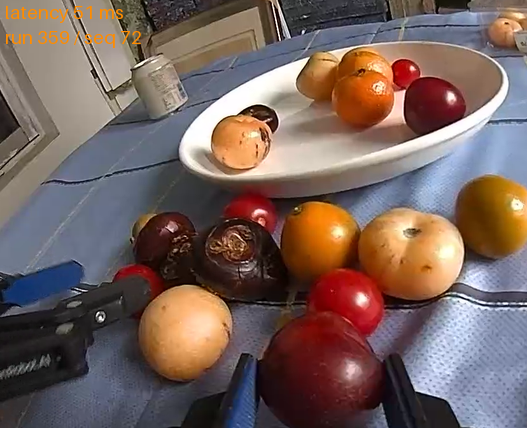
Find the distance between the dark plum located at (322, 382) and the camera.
Its depth is about 9.9 centimeters.
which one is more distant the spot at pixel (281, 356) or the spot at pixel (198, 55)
The spot at pixel (198, 55) is the more distant one.
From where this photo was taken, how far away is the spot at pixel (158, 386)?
It's about 17.6 centimeters away.
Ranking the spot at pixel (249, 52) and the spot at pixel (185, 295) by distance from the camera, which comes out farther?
That would be the spot at pixel (249, 52).
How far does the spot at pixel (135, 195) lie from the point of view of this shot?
Somewhere near 36.7 centimeters.
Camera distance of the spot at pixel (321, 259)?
Roughly 16.6 centimeters.
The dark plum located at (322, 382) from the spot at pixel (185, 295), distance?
Best guess: 9.5 centimeters.
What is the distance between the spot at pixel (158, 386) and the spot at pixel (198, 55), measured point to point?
roughly 151.3 centimeters
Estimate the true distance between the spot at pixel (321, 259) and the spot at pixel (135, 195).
25.3 centimeters
